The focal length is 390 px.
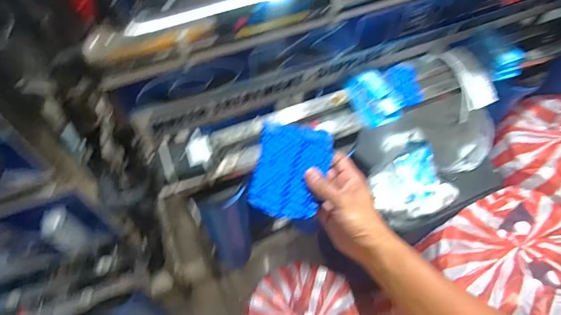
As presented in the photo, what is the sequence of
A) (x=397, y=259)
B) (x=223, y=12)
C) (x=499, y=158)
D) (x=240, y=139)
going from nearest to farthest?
(x=397, y=259) → (x=223, y=12) → (x=240, y=139) → (x=499, y=158)

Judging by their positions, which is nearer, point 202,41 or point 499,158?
point 202,41

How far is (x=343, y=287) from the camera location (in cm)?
116.0

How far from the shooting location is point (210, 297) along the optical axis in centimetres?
149.3

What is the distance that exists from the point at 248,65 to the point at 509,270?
66.2cm

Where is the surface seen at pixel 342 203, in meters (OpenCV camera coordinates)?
(0.077, 0.057, 0.481)

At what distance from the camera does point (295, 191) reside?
50.2 centimetres

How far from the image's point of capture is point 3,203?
2.189ft

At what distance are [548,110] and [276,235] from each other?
109.3 centimetres

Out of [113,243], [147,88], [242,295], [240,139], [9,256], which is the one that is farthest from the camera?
[242,295]

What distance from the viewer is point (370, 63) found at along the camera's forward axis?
0.775m

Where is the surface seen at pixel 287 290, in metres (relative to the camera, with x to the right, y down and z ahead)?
(0.020, 0.393, 1.144)

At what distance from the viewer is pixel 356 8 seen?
0.613m

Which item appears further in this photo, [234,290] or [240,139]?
[234,290]

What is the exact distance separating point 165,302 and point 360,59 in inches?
44.39

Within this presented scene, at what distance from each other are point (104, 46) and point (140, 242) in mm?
541

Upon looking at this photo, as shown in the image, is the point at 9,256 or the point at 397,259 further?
the point at 9,256

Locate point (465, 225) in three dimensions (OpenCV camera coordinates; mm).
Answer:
(398, 147, 831)

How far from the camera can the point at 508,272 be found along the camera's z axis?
0.789m

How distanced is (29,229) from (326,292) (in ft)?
2.574

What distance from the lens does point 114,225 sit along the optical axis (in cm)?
87.7

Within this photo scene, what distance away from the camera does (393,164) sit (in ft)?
2.934

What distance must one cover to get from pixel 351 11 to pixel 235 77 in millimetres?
215
